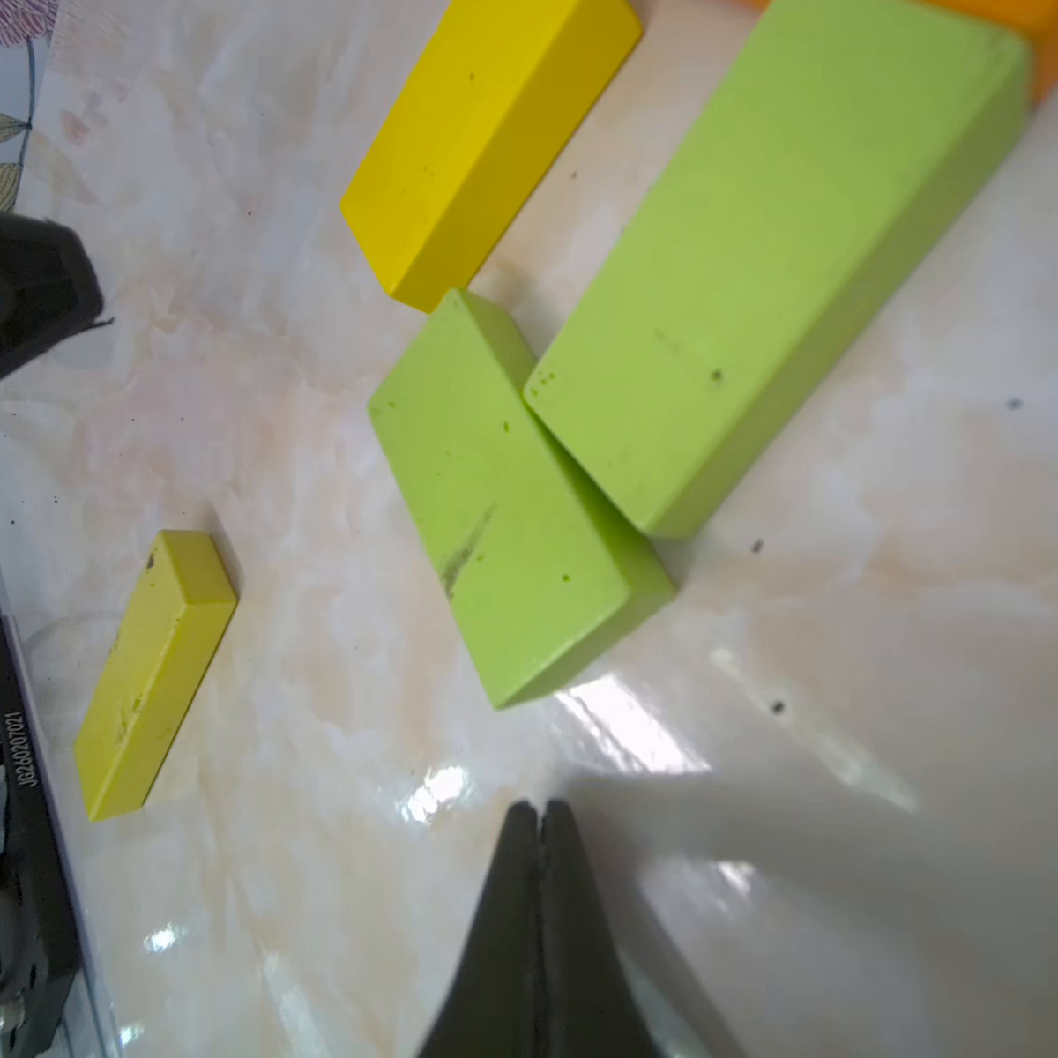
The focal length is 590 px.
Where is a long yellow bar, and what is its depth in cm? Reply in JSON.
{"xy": [155, 673], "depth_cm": 16.5}
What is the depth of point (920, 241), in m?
0.070
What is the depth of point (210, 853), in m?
0.166
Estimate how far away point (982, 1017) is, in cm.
6.5
